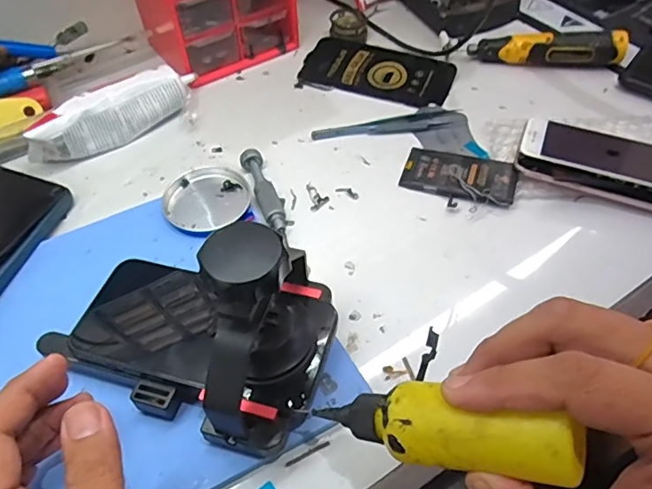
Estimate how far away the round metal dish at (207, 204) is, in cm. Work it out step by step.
Edge pixels: (162, 198), (251, 198)
Real size ≈ 6.8 cm
Apparent size = 251 - 162 = 89 px
Focal length ≈ 520 px
Distance from the camera = focal length * real size / apparent size = 520 * 6.8 / 89 = 39.7 cm
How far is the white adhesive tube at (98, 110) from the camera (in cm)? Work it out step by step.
Edge pixels: (24, 137), (194, 76)
Real size ≈ 15.2 cm
Apparent size = sqrt((194 - 24)^2 + (137 - 76)^2) = 181 px
Distance from the camera = focal length * real size / apparent size = 520 * 15.2 / 181 = 43.7 cm
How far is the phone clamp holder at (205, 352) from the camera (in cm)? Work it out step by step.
Edge pixels: (104, 282), (313, 402)
Real size ≈ 13.1 cm
Apparent size = sqrt((313 - 104)^2 + (402 - 282)^2) = 241 px
Distance from the camera = focal length * real size / apparent size = 520 * 13.1 / 241 = 28.3 cm
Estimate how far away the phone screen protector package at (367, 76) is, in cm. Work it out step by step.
Edge pixels: (304, 59), (451, 88)
Real size ≈ 14.5 cm
Apparent size = sqrt((451 - 304)^2 + (88 - 59)^2) = 150 px
Distance from the camera = focal length * real size / apparent size = 520 * 14.5 / 150 = 50.3 cm
